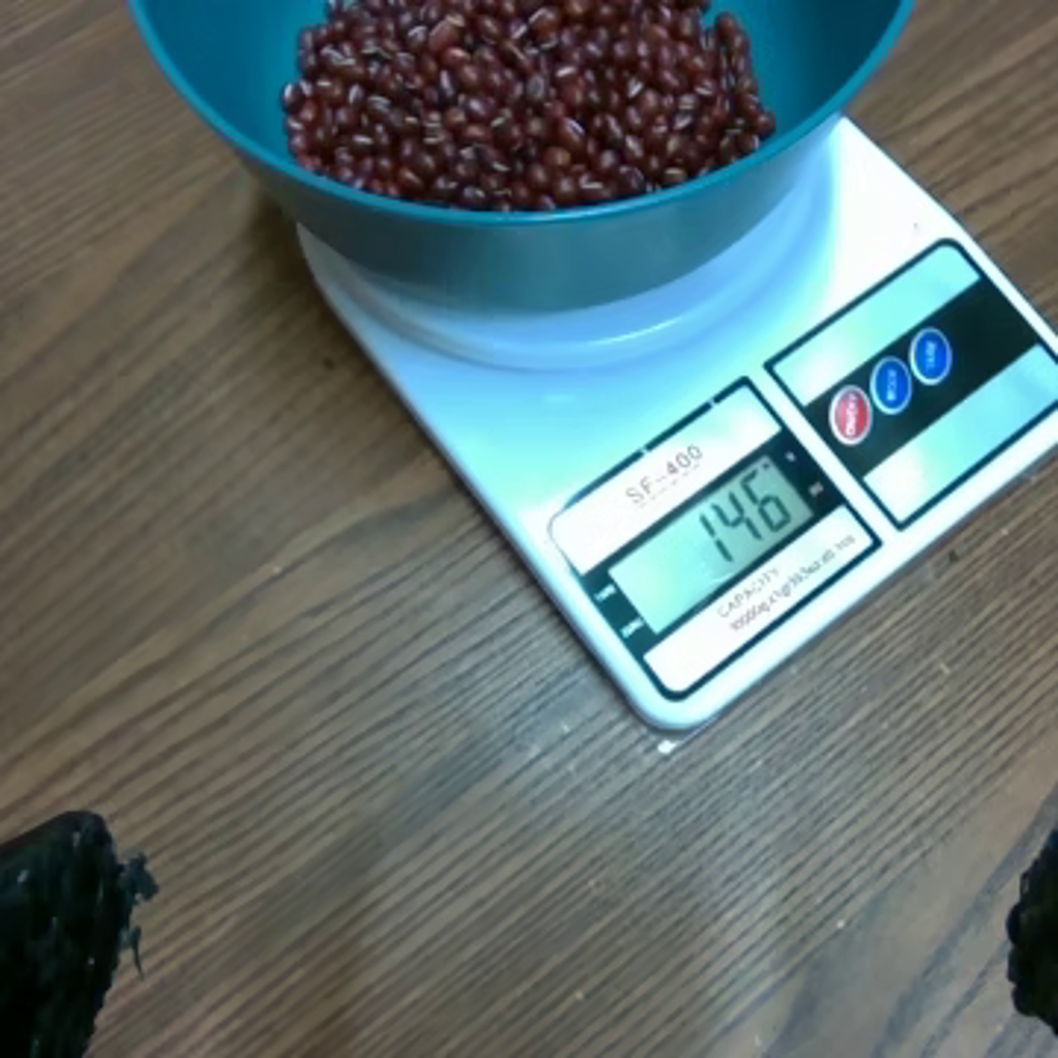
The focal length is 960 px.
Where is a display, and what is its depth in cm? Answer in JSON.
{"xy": [747, 515], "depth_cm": 24.0}
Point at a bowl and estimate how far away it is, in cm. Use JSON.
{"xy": [518, 263], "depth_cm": 18.8}
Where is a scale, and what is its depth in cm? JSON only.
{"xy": [721, 439], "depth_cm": 24.4}
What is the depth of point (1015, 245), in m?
0.287
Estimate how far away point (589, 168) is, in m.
0.230
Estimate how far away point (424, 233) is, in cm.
17.7
